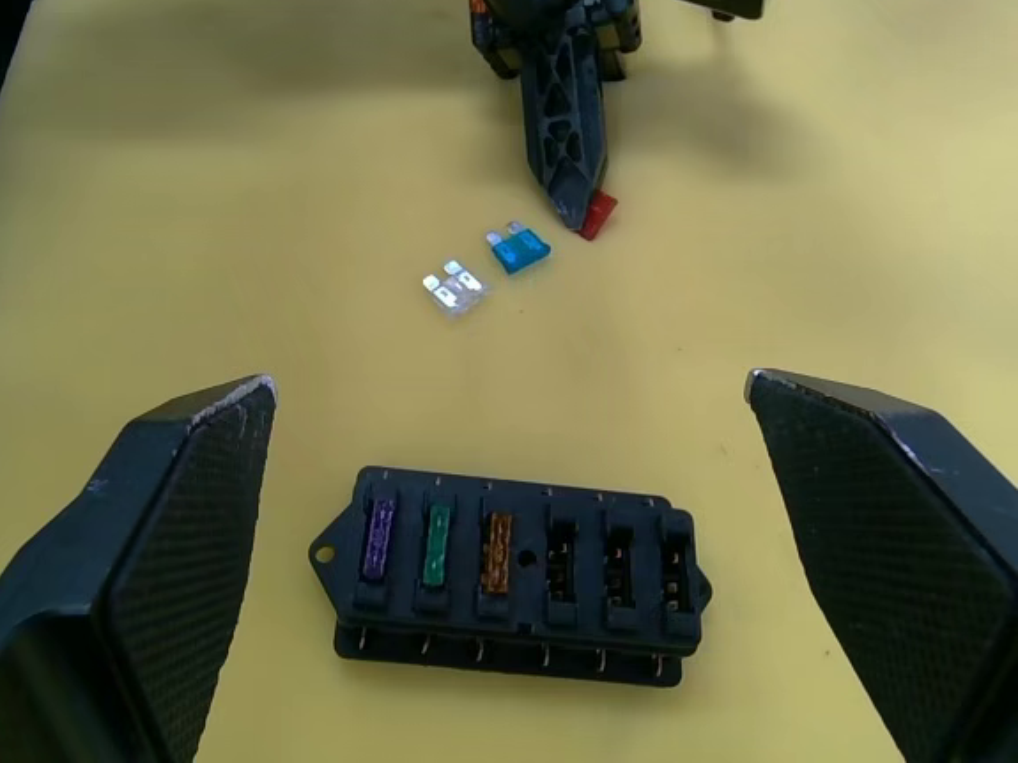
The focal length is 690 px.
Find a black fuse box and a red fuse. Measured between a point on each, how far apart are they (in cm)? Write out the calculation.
Black fuse box: at (512, 599), depth ≈ 16.8 cm
Red fuse: at (595, 215), depth ≈ 25.7 cm
Gap in the image plane ≈ 11.6 cm
Depth gap = 25.7 - 16.8 = 8.9 cm
Straight-line distance = √(gap in the image plane² + depth gap²) = √(11.6² + 8.9²) = 14.6 cm
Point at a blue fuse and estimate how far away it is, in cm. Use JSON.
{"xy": [516, 246], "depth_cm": 24.7}
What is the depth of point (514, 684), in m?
0.183
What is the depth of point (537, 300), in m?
0.243
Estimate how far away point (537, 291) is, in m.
0.245
